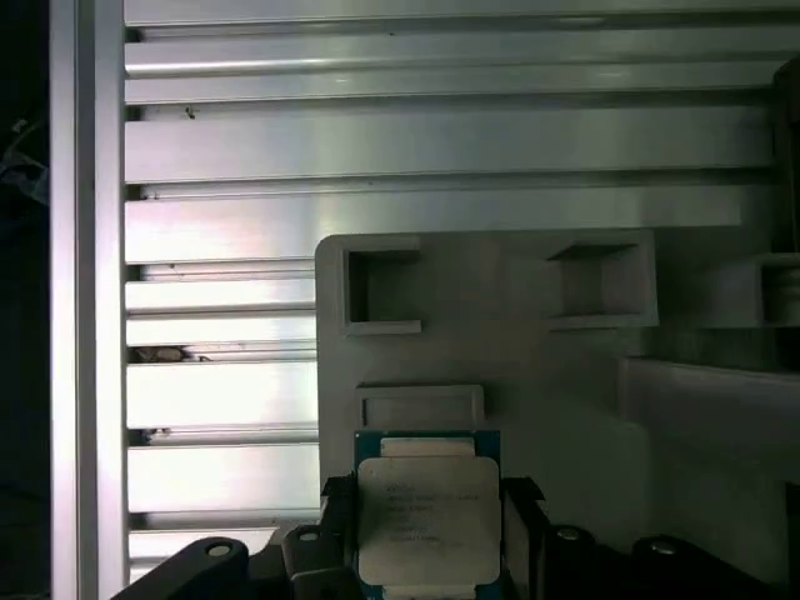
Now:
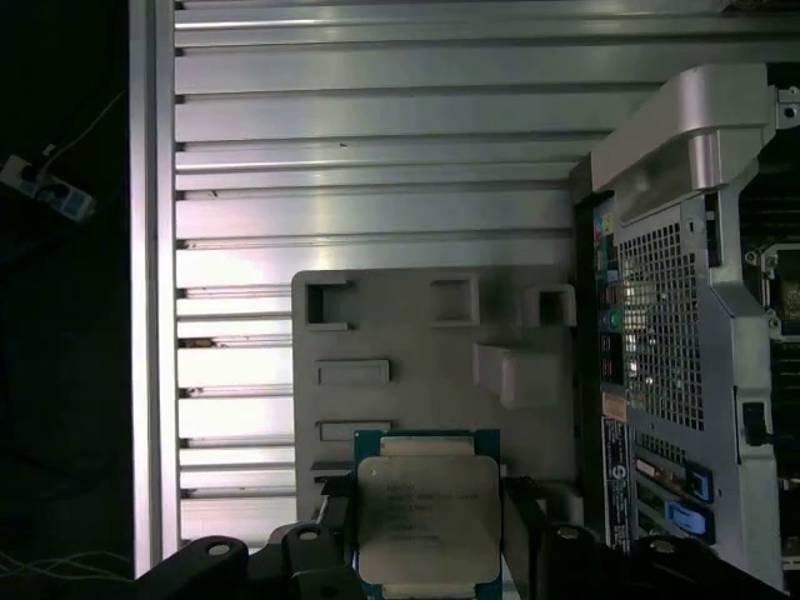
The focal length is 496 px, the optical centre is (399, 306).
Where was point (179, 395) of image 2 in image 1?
[129, 440]
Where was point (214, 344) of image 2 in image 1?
[187, 356]
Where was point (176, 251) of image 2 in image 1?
[125, 205]
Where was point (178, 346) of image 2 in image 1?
[127, 360]
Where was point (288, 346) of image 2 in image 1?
[309, 361]
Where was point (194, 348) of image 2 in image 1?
[154, 363]
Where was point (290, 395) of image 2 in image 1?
[313, 441]
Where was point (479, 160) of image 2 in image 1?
[618, 57]
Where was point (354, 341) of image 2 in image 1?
[422, 353]
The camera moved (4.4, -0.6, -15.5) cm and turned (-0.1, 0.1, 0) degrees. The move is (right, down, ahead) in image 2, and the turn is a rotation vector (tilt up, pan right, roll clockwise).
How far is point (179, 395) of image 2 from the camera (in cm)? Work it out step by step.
Match in image 1: (129, 440)
Lens distortion: small
Corrected for the turn = (129, 440) rotated by (0.1, -0.1, 0) degrees = (128, 439)
Parallax in x = 128 - 179 = -51 px
Pixels from centre = 128 - 399 = -271 px
Depth = (focal length * move right - pixels from centre * move ahead) / parallax = (496 * 4.4 - (-271) * (-15.5)) / (-51) = (2182.4 - 4200.5) / (-51) = -2018.1 / (-51) = 39.6 cm
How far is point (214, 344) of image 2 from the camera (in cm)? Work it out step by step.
Match in image 1: (187, 356)
Lens distortion: small
Corrected for the turn = (187, 356) rotated by (0.1, -0.1, 0) degrees = (186, 355)
Parallax in x = 186 - 214 = -28 px
Pixels from centre = 186 - 399 = -213 px
Depth = (focal length * move right - pixels from centre * move ahead) / parallax = (496 * 4.4 - (-213) * (-15.5)) / (-28) = (2182.4 - 3301.5) / (-28) = -1119.1 / (-28) = 40.0 cm
